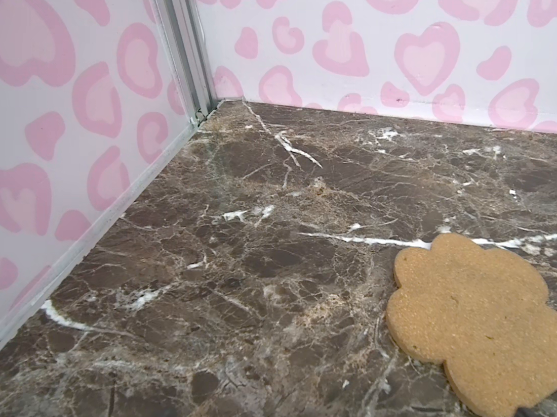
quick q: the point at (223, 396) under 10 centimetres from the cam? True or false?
False.

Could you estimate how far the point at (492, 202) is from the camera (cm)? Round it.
28 centimetres, roughly.

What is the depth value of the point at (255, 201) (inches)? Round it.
12 inches, roughly.

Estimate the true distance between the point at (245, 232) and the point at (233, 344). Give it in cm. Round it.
9 centimetres or so.

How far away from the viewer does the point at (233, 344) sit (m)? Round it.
The point at (233, 344) sits about 0.22 metres away.

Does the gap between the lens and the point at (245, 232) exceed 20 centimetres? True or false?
True.

